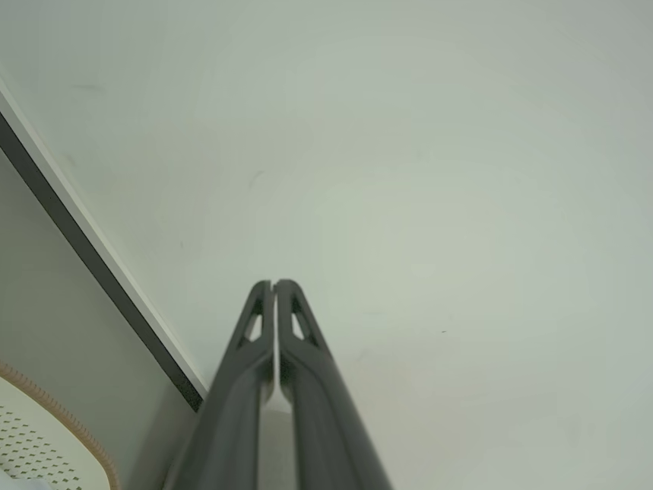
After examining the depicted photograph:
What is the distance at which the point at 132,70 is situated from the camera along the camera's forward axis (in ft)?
1.622

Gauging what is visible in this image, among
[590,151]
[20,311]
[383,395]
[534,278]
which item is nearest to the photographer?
[20,311]

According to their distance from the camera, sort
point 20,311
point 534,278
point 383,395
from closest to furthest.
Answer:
point 20,311
point 534,278
point 383,395

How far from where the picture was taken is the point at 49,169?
1.775 feet

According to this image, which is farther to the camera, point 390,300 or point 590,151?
point 390,300

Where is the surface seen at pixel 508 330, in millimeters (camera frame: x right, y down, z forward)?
(341, 164, 754)

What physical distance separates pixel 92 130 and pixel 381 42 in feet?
1.438

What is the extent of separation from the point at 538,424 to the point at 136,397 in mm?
893

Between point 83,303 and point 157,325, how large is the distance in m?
0.151

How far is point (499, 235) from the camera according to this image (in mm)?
653

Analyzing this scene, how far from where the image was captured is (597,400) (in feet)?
2.808

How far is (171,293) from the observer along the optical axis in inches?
26.98

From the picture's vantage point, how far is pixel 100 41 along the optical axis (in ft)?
1.551

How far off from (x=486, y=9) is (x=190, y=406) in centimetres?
92.7

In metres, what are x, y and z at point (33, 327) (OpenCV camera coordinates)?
(-0.450, 0.127, 0.499)

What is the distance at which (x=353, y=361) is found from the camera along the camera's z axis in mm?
786

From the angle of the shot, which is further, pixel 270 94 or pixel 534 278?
pixel 534 278

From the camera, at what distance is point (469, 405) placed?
861mm

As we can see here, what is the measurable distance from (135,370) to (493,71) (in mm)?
791

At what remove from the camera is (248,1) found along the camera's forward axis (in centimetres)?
47.0

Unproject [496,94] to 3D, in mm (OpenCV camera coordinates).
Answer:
(226, -202, 546)

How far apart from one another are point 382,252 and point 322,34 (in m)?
0.345

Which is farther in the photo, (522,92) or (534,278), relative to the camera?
(534,278)
